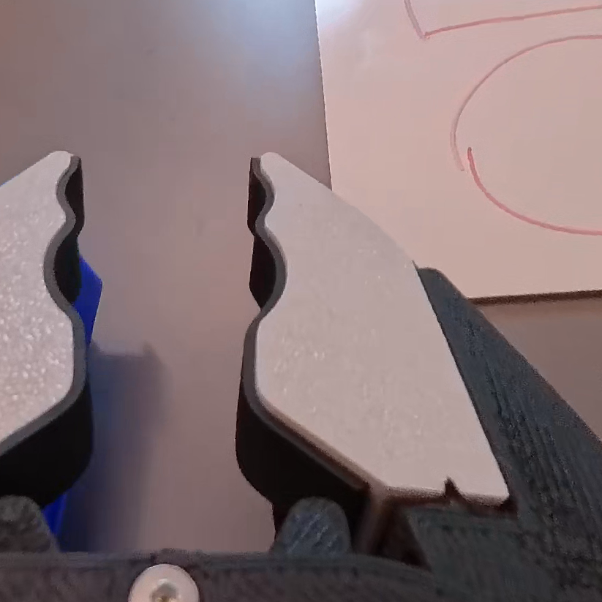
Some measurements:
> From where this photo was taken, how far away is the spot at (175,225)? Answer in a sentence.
The spot at (175,225) has a depth from the camera of 9.6 inches.
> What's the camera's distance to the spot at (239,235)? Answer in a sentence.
In this image, the depth of the spot at (239,235) is roughly 9.4 inches.
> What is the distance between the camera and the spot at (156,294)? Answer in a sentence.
The spot at (156,294) lies at roughly 9.2 inches from the camera.
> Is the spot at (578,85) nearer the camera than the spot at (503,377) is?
no
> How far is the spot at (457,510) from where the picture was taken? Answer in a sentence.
The range from the camera to the spot at (457,510) is 2.8 inches.
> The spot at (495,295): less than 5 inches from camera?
no
